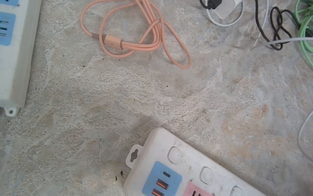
I'm trying to tell which is farther from the camera, pixel (312, 19) or pixel (110, 16).
Pixel (312, 19), by depth.
Could you estimate how far pixel (36, 54) is from the camera, in metres?
It's 0.186 m away.
How far does the black lead at (257, 9) lie from the point of view of this shot, in metres?
Estimated at 0.297 m.
Find the distance between pixel (190, 42) and the camera. Use metres.
Roughly 0.256 m from the viewpoint.
Looking at this photo, what's the depth of pixel (300, 192), in metres?
I'd say 0.241 m.
